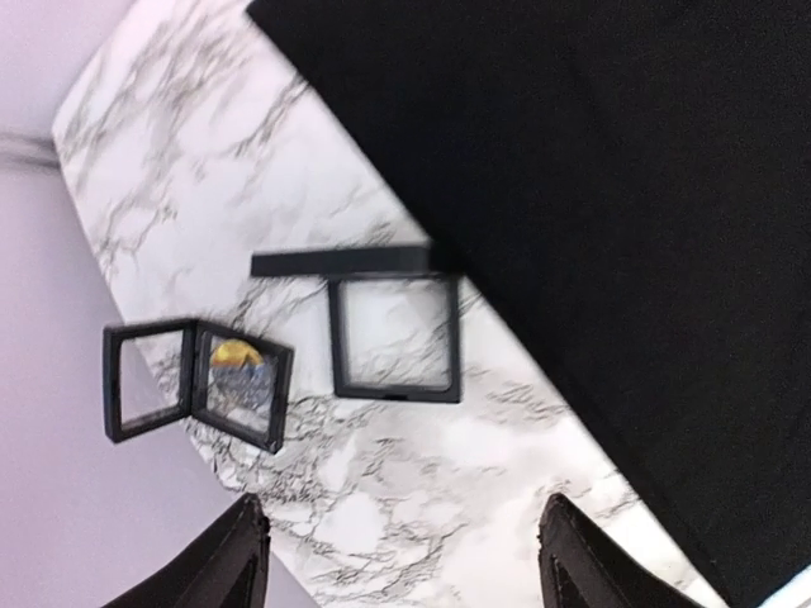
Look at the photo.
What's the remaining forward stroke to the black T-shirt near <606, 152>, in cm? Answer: 13.6 cm
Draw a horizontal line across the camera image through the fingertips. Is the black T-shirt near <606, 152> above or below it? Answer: above
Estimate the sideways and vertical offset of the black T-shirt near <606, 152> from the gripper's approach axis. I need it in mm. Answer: 98 mm to the right, 72 mm up
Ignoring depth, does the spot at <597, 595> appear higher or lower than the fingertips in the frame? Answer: lower
